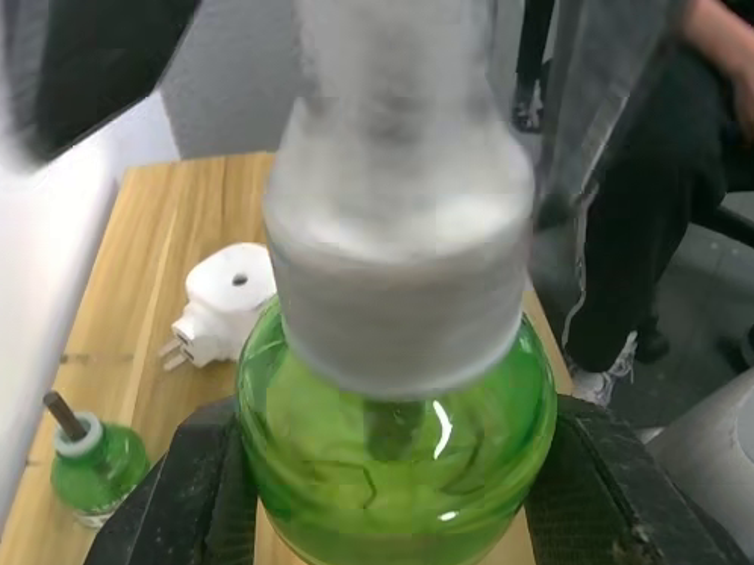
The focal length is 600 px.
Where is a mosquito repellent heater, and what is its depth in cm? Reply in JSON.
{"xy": [224, 302], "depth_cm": 31.5}
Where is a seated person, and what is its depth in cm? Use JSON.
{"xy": [750, 91], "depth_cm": 71.5}
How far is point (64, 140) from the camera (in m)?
0.072
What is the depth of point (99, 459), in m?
0.258
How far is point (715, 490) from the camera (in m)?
0.310
